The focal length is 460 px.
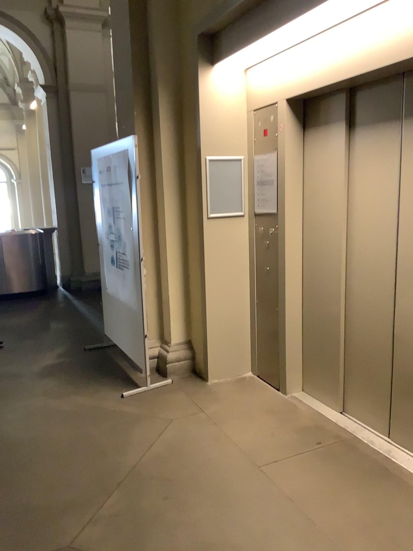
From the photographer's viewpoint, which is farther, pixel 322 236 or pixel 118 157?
pixel 118 157

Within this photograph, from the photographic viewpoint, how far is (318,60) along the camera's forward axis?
2.72 meters

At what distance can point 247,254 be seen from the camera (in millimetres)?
3693

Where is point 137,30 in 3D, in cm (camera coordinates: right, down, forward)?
(-55, -191, 360)

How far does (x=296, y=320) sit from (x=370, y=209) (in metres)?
1.02

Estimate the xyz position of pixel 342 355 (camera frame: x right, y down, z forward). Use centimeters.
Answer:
(90, 54, 307)

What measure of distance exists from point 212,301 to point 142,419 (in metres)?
1.05

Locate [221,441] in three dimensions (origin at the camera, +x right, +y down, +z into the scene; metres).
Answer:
(0.09, 1.03, 2.82)

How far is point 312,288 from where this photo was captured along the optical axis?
3.27 meters

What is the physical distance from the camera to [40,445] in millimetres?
2818

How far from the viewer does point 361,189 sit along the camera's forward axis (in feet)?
9.02

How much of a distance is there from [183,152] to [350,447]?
2469mm

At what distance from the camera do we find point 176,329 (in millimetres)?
3977

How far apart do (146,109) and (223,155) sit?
2.59 feet

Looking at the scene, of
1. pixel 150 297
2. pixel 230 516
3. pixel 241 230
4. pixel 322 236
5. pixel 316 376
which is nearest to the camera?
pixel 230 516

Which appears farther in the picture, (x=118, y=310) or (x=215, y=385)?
(x=118, y=310)

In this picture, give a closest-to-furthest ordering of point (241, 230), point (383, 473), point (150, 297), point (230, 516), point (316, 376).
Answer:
point (230, 516)
point (383, 473)
point (316, 376)
point (241, 230)
point (150, 297)

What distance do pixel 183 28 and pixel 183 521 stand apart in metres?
3.30

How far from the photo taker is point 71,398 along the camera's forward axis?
3469 mm

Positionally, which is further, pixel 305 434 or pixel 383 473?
pixel 305 434

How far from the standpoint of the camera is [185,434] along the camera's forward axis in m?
2.91

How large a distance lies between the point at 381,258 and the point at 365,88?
3.22 feet

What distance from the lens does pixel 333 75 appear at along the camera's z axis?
2574mm
